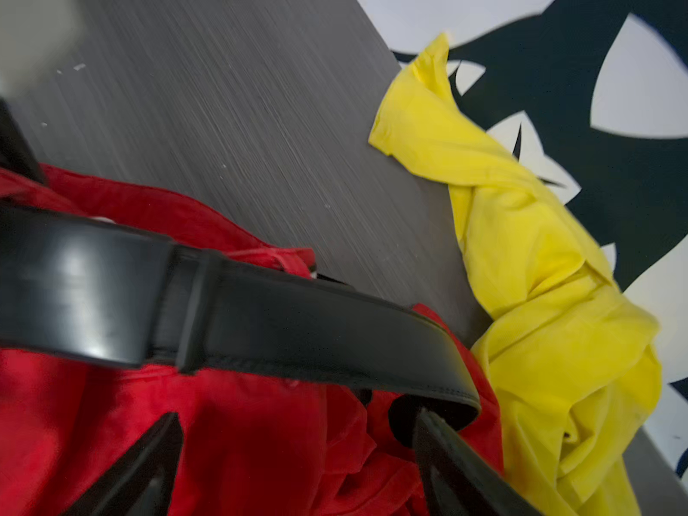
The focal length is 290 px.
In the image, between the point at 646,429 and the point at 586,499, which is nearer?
the point at 586,499

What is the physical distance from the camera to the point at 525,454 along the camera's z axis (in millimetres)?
256

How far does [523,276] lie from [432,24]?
0.319 metres

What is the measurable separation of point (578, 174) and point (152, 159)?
453 millimetres

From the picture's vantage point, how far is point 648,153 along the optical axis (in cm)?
31.6

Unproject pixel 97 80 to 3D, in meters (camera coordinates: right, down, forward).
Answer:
(-0.248, -0.167, 0.259)

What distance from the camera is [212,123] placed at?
29.5cm

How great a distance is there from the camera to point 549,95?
347 mm

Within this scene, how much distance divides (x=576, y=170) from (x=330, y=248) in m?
0.286

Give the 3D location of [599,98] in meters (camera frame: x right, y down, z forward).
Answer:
(0.247, -0.146, 0.322)

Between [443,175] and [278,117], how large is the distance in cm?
20.6

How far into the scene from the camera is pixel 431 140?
376 mm

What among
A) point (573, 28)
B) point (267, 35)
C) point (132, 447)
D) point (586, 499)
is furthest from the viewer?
point (267, 35)

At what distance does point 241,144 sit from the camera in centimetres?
30.2

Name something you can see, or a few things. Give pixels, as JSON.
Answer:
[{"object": "belt", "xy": [308, 330]}, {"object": "glossy buckle", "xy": [62, 287]}]

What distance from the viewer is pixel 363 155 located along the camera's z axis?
36.1 centimetres

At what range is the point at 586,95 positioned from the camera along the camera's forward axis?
328 millimetres

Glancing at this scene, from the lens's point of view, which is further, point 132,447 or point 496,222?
point 496,222
